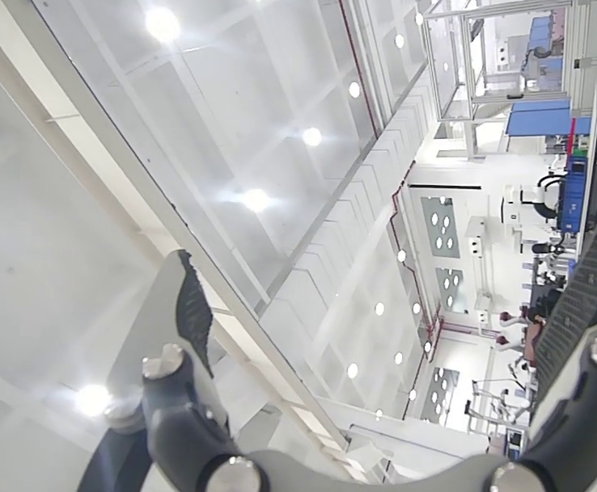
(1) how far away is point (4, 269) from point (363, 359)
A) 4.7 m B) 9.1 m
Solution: A
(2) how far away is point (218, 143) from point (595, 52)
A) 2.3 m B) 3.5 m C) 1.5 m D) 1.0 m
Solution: B
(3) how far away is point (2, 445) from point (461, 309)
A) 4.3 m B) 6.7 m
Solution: B
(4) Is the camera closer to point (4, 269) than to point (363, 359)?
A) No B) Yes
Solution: B
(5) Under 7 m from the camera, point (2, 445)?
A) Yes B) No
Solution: A
